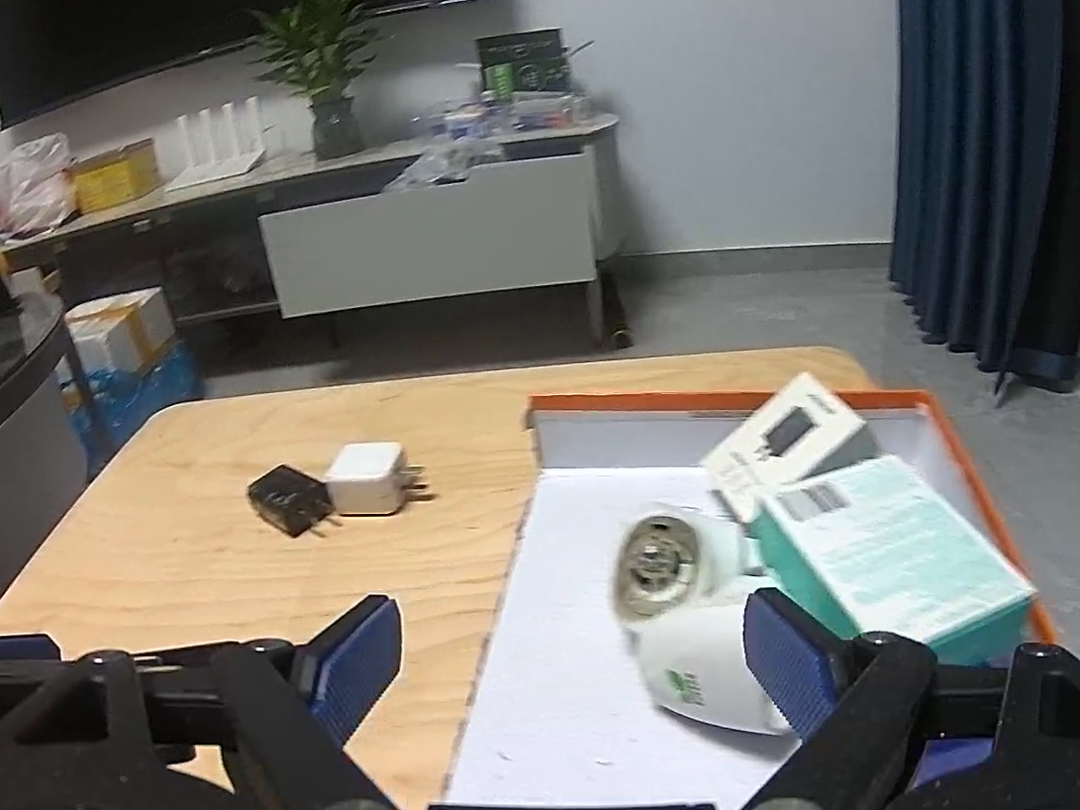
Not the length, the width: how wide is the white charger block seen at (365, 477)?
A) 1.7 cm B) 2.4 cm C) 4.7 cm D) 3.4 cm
C
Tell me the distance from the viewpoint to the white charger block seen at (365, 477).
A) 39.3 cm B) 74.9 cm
A
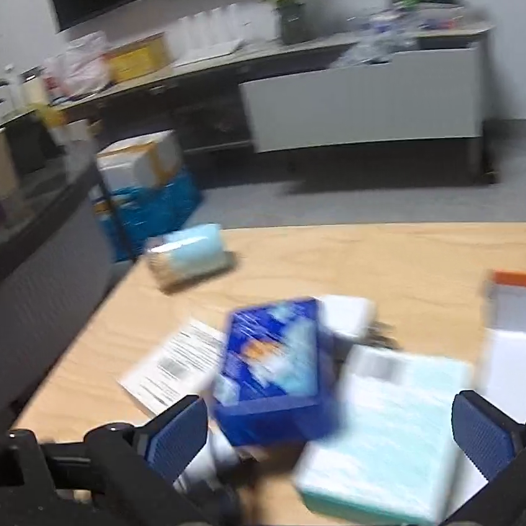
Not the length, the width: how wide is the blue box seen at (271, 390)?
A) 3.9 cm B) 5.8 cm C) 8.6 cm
B
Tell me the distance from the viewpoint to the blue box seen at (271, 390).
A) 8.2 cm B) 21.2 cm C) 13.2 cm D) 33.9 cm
B
